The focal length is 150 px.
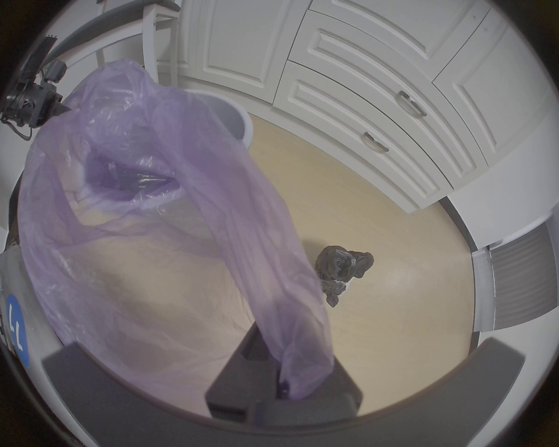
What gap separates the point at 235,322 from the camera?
0.898 feet

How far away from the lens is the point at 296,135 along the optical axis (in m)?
0.57

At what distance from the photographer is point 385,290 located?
1.367 feet

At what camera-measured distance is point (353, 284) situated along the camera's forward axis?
392 mm

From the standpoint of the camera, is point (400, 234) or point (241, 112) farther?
point (400, 234)

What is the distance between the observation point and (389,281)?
43.4cm

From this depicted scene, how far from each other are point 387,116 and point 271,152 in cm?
40.5

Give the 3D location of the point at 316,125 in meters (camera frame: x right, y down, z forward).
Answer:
(0.137, -0.363, 0.490)

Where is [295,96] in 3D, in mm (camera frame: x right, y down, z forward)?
(58, -443, 427)

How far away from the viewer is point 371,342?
33.5cm

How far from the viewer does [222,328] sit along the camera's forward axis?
26.2 cm

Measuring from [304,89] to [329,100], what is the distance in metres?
0.09

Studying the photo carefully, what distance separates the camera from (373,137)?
430 mm

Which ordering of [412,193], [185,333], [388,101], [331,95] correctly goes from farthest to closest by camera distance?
[412,193] > [331,95] > [388,101] > [185,333]

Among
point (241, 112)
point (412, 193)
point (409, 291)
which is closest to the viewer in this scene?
point (241, 112)

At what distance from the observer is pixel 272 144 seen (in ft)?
1.69

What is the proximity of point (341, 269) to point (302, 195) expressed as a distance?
10.60 inches

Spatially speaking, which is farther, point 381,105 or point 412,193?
point 412,193

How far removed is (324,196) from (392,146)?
312mm

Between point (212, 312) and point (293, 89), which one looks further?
point (293, 89)

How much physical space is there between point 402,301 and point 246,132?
68.1 centimetres

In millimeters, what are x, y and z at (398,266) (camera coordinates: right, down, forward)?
(454, 163, 473)

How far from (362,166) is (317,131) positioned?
235 mm
